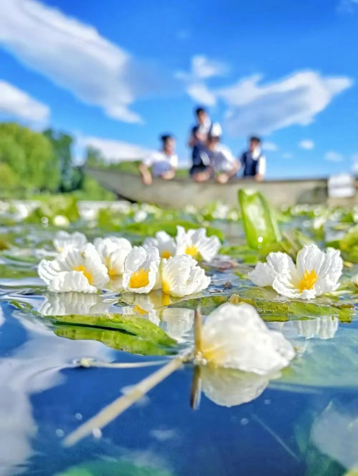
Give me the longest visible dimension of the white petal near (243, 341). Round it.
1 inch
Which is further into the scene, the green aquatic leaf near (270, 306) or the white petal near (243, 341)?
The green aquatic leaf
